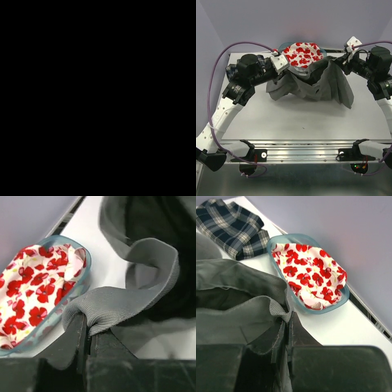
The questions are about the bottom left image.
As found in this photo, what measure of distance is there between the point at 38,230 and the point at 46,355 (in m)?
0.762

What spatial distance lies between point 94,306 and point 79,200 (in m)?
0.834

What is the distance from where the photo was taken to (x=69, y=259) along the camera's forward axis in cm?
59.4

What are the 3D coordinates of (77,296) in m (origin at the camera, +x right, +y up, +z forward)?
(-0.055, -0.006, 0.600)

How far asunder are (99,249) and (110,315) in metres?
0.601

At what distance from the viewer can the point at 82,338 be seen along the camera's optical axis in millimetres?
97

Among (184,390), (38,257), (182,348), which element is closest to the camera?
(184,390)

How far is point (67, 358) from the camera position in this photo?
75mm

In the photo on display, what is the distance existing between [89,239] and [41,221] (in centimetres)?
18.5

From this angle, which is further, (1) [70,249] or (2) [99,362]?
(1) [70,249]

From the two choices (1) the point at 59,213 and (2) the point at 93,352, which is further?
(1) the point at 59,213

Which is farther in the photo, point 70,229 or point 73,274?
point 70,229

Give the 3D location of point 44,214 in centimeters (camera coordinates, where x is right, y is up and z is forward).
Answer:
(-18.7, 27.8, 77.6)

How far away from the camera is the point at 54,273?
664 millimetres

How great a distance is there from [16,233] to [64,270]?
0.212m

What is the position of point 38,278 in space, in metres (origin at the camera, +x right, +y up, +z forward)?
(-0.180, 0.048, 0.675)

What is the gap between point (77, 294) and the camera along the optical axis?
59.2 cm

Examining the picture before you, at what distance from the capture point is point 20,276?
693 millimetres

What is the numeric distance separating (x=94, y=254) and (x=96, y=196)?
0.915ft

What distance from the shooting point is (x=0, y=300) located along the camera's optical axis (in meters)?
0.676

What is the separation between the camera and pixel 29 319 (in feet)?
2.066

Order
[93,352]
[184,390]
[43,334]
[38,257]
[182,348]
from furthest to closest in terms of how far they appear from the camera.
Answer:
[38,257] > [43,334] > [182,348] > [93,352] > [184,390]

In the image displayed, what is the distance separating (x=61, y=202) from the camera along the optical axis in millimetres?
819
